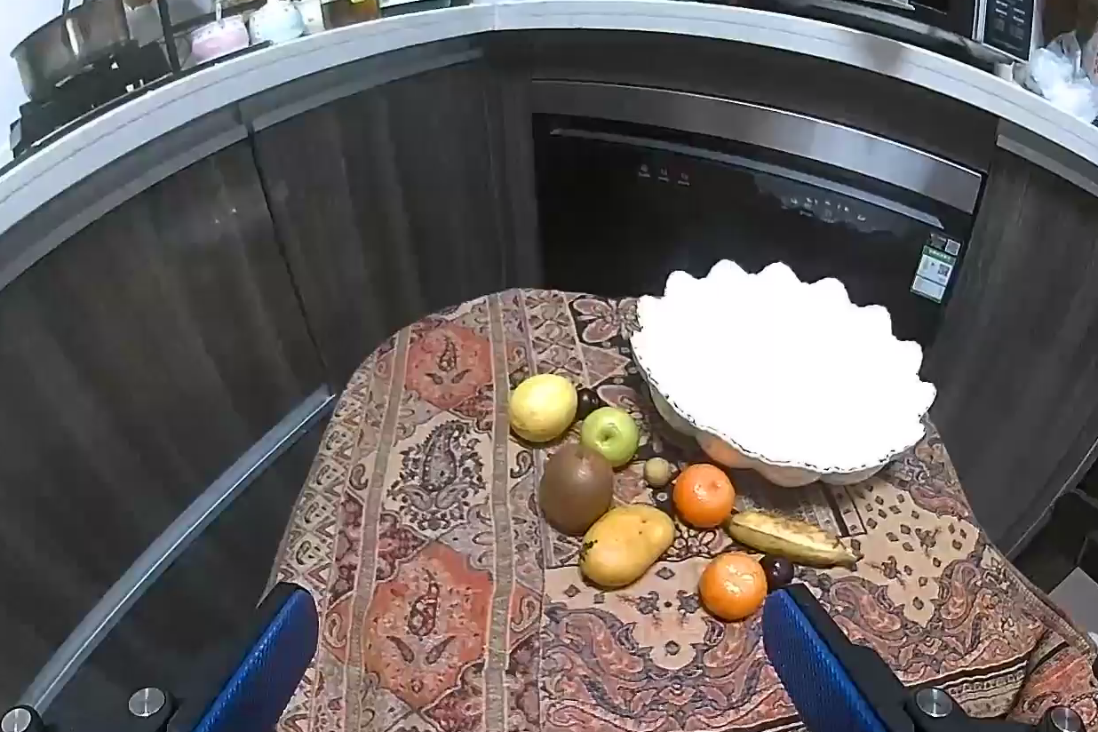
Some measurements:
> Which way along the image's horizontal axis does the spotted banana need to go to meet the green apple? Reply with left or right.
left
> Is the mango narrow enough to go between the gripper's fingers at their full opening of 3.2cm?
no
> Is the brown kiwi over 10cm wide?
no
> Assess: is the yellow lemon too wide for a finger spread of 10cm?
no
> Looking at the picture, would you say the spotted banana is left or right of the mango?
right
> Find the spotted banana in the image. Is the brown kiwi to the right or left of it?
left
> If the robot picked up the spotted banana, which horizontal direction would it need to carry it to reach the yellow lemon?
left
